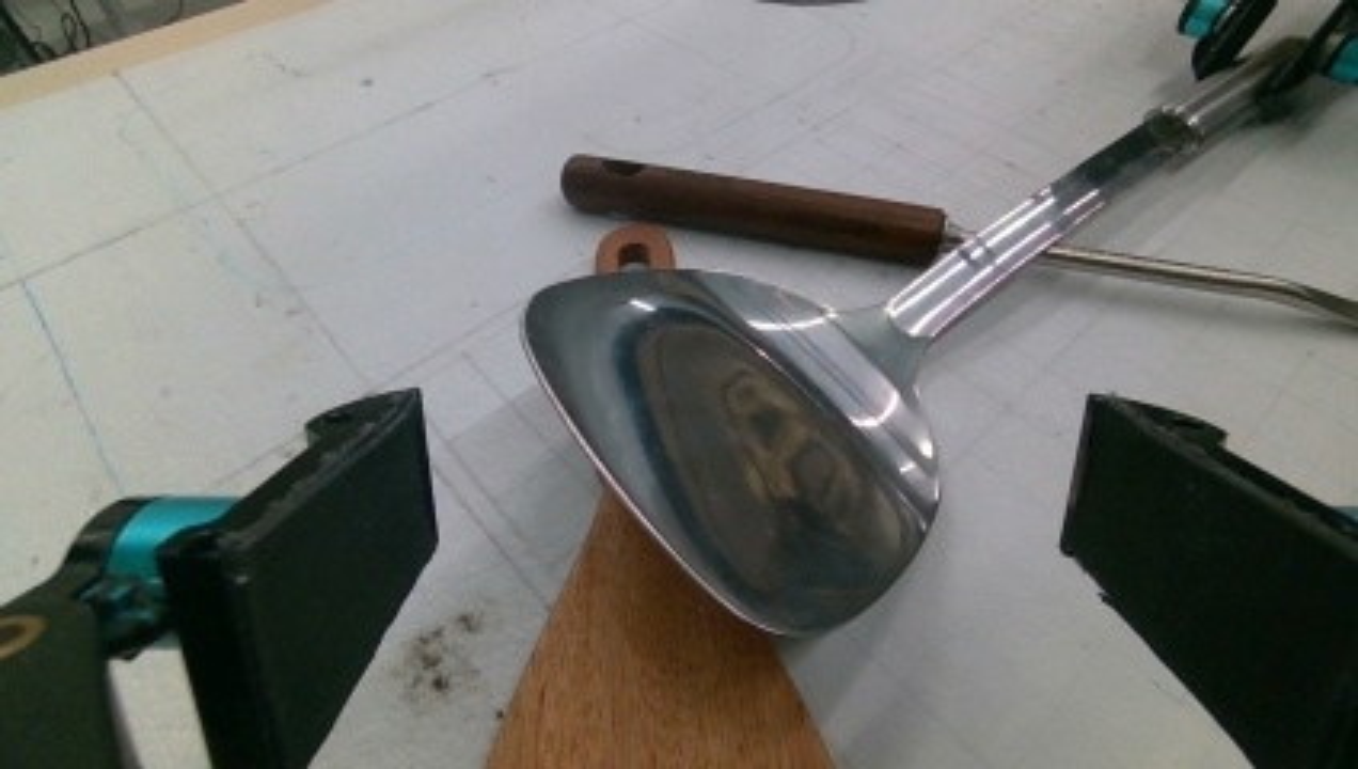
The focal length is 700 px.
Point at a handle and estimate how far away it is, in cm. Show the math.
Location: (805, 216)
Edge pixels: (561, 177), (940, 239)
Span in pixels = √((940 - 561)² + (239 - 177)²) = 384 px
Real span ≈ 12.4 cm
Depth = focal length × real span / span in pixels = 700 × 12.4 / 384 = 22.6 cm
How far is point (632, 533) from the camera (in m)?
0.158
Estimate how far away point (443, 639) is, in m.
0.150
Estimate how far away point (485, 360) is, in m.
0.200
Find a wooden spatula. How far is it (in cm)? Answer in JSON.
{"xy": [658, 687], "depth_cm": 13.7}
